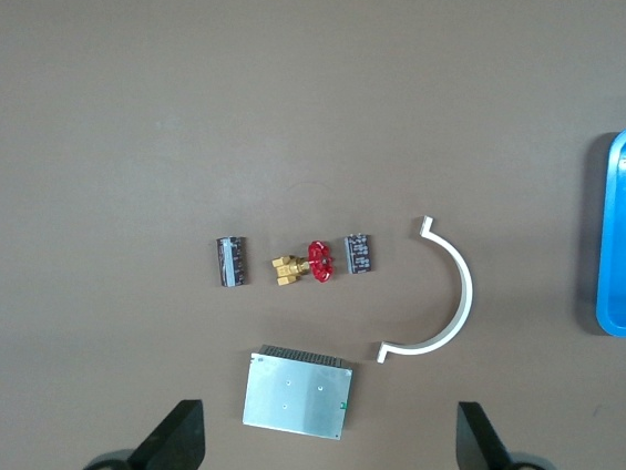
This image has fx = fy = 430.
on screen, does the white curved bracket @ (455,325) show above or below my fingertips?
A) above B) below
A)
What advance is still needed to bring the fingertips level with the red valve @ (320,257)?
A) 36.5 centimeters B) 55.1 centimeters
A)
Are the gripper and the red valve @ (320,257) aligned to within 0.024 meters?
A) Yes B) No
B)
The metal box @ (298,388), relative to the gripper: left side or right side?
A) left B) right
A)
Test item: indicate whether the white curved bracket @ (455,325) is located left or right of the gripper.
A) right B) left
A)
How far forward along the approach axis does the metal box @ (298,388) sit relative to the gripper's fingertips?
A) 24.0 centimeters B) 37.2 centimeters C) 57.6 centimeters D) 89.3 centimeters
B)
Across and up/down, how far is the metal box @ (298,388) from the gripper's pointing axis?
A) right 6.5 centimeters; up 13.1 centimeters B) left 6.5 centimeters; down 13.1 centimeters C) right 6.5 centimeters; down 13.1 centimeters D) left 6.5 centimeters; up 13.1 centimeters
B)
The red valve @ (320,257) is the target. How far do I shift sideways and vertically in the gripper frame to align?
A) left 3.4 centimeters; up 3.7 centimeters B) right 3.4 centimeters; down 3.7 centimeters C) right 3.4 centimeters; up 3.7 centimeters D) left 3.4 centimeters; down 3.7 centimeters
A)
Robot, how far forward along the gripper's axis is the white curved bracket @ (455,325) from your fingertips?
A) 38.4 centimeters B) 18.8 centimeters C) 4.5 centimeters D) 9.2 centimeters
A)
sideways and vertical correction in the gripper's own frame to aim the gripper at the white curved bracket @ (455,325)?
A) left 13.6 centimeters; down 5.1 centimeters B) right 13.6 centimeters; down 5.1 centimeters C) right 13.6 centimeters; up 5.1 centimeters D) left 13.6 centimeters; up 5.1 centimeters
B)
